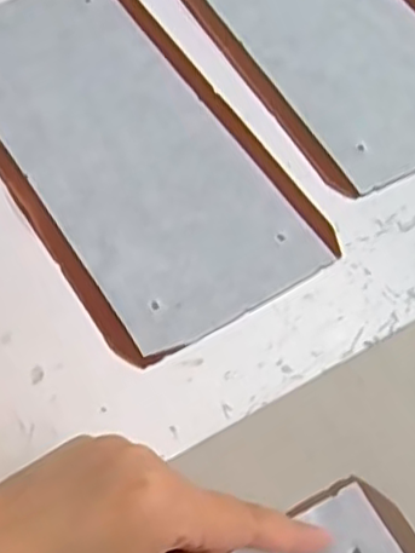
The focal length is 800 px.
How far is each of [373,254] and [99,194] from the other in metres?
0.14

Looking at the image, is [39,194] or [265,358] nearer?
[265,358]

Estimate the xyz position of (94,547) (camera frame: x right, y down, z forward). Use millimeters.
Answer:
(-38, 91, 266)

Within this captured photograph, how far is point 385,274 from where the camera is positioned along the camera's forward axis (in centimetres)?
39.8

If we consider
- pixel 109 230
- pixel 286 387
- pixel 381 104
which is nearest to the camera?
pixel 286 387

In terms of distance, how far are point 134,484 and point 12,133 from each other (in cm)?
23.8

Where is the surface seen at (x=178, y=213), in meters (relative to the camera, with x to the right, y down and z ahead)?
(-0.015, -0.033, 0.417)

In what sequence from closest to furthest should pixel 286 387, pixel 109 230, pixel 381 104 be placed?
pixel 286 387 → pixel 109 230 → pixel 381 104

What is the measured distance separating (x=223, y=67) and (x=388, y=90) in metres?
0.10

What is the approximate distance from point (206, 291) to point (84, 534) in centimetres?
15.2

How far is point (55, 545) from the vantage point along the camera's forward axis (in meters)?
0.27

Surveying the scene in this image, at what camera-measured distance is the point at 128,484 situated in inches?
10.94

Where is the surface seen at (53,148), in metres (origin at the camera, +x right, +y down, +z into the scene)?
(-0.084, -0.070, 0.439)

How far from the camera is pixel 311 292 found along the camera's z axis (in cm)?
39.2

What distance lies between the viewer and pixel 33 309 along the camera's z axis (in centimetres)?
38.3

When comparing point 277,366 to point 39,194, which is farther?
point 39,194

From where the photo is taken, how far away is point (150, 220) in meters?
0.41

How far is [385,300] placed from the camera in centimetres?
39.0

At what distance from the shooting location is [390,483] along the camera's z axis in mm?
341

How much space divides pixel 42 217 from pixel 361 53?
211mm

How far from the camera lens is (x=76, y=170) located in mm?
430

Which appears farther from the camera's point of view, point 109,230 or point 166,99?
point 166,99

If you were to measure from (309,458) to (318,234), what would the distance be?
120 millimetres
